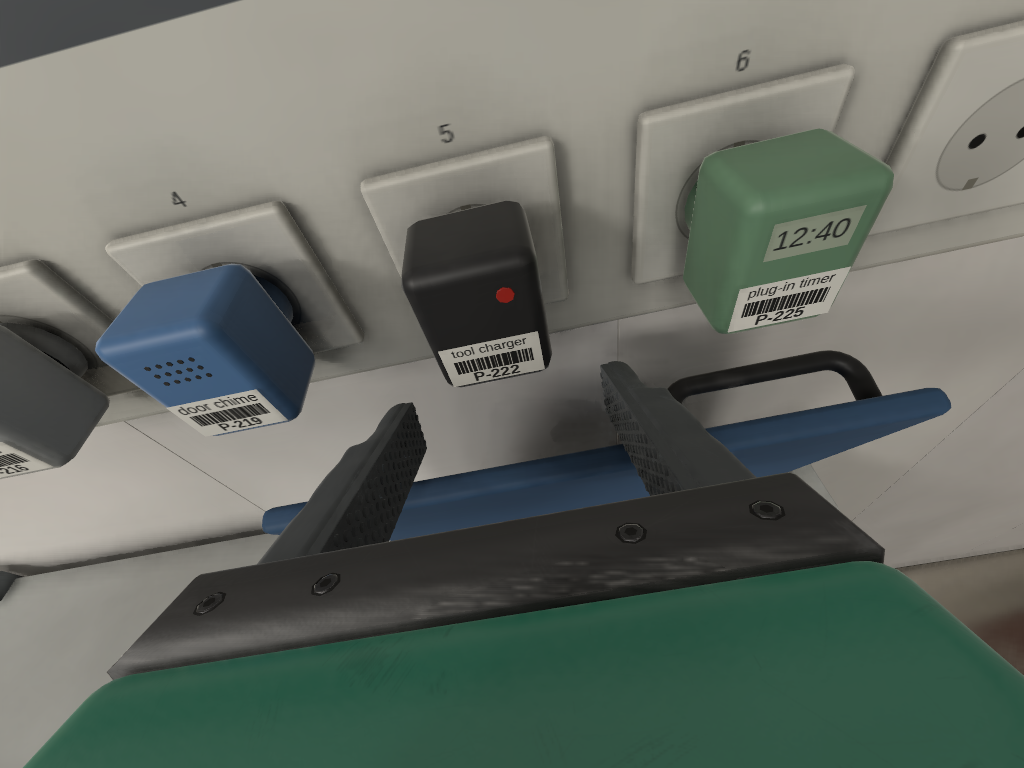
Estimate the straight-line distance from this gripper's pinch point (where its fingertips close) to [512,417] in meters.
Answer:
0.22

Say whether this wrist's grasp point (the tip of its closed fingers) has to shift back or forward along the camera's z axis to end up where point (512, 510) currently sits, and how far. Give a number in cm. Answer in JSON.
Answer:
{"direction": "forward", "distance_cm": 6.6}

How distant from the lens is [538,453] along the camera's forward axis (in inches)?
17.99

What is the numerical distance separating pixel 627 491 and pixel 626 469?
81mm

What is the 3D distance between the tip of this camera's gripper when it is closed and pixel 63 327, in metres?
0.20

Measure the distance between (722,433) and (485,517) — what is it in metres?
0.15

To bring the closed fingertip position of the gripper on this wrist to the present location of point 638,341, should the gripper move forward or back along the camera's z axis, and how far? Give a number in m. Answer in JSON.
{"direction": "forward", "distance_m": 0.155}

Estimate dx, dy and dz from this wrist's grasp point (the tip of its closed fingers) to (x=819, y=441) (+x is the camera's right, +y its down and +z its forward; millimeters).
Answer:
(137, 15, 0)

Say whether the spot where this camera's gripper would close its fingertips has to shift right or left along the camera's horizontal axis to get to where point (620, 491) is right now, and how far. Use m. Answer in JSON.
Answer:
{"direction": "right", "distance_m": 0.065}

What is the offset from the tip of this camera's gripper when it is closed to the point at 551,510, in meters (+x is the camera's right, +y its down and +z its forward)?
(0.028, 0.077, 0.102)

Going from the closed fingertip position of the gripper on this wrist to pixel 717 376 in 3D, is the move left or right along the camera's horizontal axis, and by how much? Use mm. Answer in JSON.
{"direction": "right", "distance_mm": 103}

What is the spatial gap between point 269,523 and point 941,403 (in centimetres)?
28.9

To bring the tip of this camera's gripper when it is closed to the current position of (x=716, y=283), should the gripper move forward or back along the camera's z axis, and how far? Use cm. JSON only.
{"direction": "back", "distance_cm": 3.8}

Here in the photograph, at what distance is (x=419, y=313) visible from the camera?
5.35 inches

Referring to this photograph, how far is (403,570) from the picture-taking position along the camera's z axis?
68 millimetres

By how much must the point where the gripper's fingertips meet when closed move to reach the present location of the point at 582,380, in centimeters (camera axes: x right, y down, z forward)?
(6.3, -1.4, 18.5)

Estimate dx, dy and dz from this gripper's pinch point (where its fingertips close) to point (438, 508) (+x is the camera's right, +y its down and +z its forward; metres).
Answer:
(-0.034, 0.048, 0.011)

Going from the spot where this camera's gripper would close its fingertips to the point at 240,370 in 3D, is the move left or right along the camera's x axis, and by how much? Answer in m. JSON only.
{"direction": "left", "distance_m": 0.095}

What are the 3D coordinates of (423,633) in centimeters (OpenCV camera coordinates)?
(-1.2, 3.3, 5.5)

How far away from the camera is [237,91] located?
0.14 m
